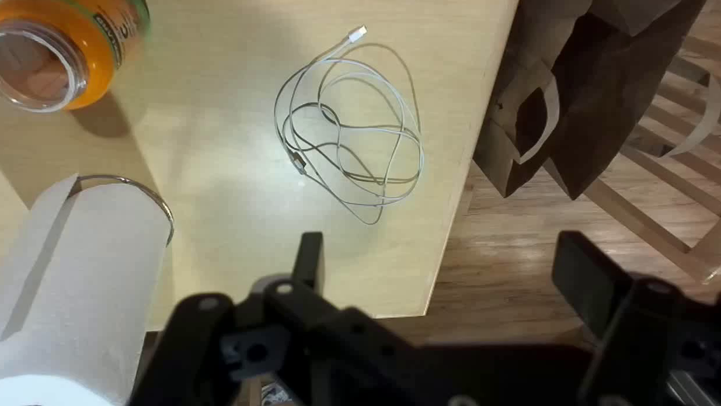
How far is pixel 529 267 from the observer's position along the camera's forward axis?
202.6 centimetres

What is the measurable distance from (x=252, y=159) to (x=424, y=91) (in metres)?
0.25

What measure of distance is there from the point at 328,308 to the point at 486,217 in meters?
1.77

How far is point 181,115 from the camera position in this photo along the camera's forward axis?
531 mm

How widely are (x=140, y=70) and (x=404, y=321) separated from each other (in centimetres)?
181.6

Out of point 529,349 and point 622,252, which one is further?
point 622,252

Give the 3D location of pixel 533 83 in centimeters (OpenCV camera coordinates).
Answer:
(21.2, -14.6, 52.5)

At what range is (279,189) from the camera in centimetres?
61.5

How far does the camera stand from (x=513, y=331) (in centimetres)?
229.8

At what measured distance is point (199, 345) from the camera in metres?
0.09

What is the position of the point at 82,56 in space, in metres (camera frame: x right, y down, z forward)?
(-0.219, -0.115, 0.339)

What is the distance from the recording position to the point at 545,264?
203.3 centimetres

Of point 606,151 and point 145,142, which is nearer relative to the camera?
point 145,142

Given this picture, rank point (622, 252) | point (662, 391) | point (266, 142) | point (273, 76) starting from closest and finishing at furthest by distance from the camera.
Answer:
point (662, 391), point (273, 76), point (266, 142), point (622, 252)

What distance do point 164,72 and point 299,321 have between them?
484 millimetres

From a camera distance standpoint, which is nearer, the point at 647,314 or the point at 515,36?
the point at 647,314

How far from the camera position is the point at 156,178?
1.887 feet

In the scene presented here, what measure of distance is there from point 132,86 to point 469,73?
412 millimetres

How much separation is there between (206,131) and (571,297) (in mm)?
496

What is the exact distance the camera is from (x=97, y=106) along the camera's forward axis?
1.666 feet

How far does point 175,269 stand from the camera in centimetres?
66.9

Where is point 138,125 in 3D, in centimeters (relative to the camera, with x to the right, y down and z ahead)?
(-27.3, -9.5, 53.0)

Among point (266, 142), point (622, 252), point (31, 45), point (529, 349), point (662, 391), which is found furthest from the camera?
point (622, 252)
